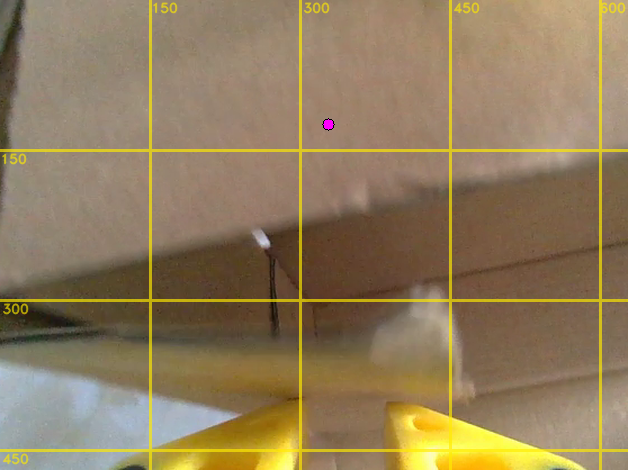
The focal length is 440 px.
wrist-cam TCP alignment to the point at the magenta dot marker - 0.2 cm left, 6.6 cm up
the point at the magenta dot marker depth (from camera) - 3.7 cm
